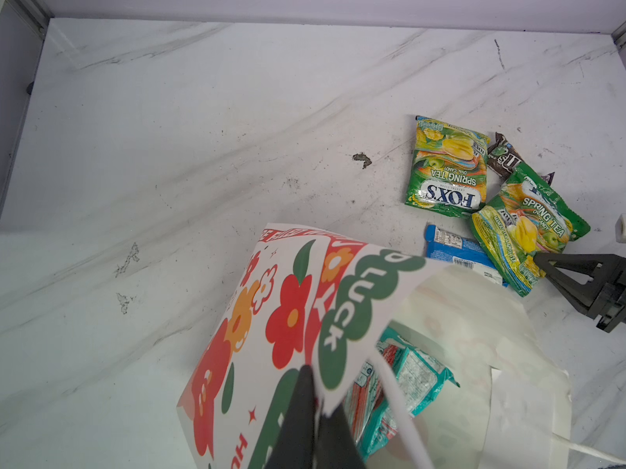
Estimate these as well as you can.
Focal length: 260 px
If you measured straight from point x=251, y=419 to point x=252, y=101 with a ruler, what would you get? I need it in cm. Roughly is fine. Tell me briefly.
From point x=251, y=419 to point x=252, y=101 it is 45 cm.

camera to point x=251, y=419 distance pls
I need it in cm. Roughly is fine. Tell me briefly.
Point x=251, y=419 appears at a camera distance of 11 cm.

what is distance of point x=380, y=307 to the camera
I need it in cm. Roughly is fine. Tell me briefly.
Looking through the camera, point x=380, y=307 is about 8 cm away.

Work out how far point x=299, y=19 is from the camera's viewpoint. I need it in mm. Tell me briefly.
Point x=299, y=19 is at a depth of 502 mm.

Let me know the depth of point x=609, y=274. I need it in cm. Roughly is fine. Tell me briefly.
In camera coordinates, point x=609, y=274 has a depth of 31 cm.

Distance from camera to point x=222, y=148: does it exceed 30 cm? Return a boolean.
True

